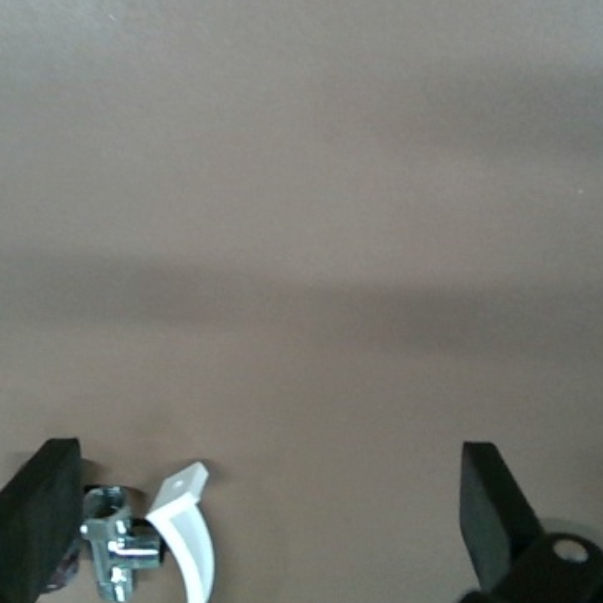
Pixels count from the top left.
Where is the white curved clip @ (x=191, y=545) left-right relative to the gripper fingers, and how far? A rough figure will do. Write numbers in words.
Left: five centimetres.
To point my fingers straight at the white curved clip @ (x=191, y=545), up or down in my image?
Down.
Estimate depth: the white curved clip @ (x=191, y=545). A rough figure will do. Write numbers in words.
Thirty-one centimetres.
